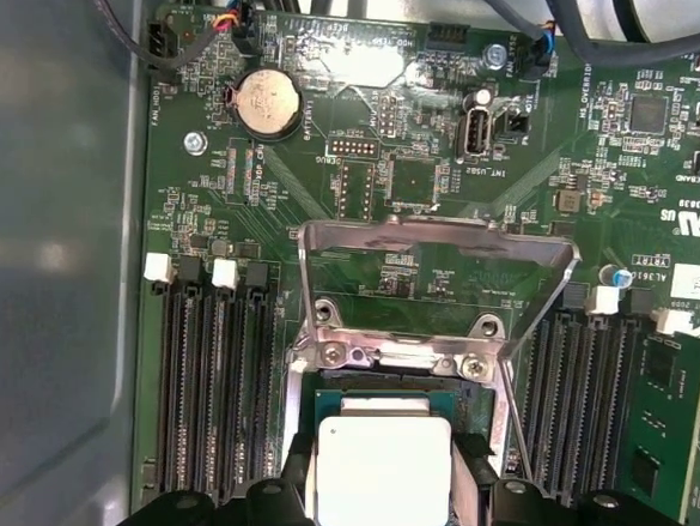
What distance is the point at (26, 472) from the camera at, in m?
I'd say 0.12 m.
What distance is the point at (626, 409) from the camera at, in m?
I'd say 0.16 m.
What distance is the point at (68, 360) from the camera at, in m?
I'd say 0.13 m.
What distance is the point at (359, 368) from the camera at, in m?
I'd say 0.16 m.
